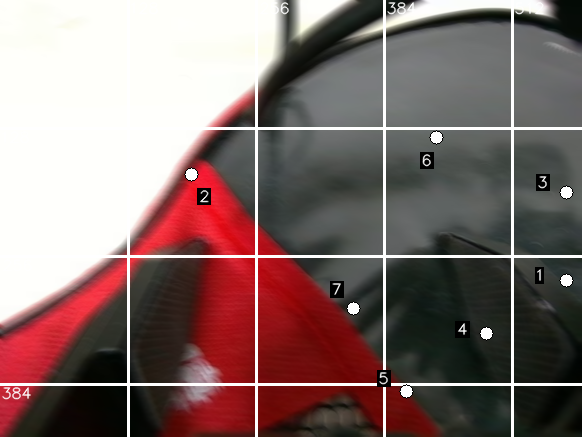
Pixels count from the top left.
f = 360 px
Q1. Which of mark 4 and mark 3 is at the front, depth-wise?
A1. Mark 4.

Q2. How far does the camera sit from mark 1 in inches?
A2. Mark 1 sits about 3.8 in away.

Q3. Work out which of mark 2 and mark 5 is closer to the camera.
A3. Mark 5 is closest.

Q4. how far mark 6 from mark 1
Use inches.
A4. Somewhere around 2.2 in.

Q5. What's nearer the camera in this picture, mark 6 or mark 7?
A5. Mark 7 is in front.

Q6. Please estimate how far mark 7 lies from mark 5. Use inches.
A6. It comes to 0.9 in.

